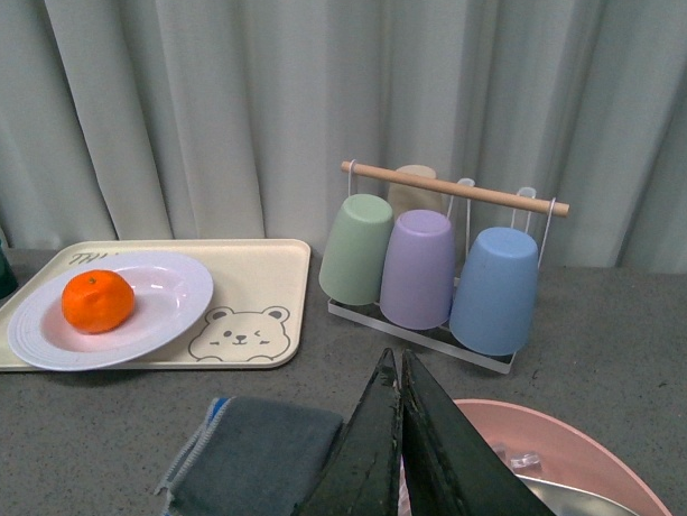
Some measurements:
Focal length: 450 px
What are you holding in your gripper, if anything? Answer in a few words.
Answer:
Nothing
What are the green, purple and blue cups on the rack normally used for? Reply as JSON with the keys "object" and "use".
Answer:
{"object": "cups", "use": "holding drinks"}
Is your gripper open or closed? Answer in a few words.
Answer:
Closed
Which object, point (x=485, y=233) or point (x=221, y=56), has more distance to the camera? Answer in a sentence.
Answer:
Comparing point (x=221, y=56) and point (x=485, y=233), the more distant object is point (x=221, y=56).
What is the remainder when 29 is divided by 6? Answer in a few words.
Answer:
5
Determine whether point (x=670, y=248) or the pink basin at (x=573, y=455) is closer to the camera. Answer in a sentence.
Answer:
Comparing point (x=670, y=248) and the pink basin at (x=573, y=455), the smaller distance from the camera belongs to the pink basin at (x=573, y=455).
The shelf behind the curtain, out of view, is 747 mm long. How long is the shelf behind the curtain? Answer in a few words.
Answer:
747 mm
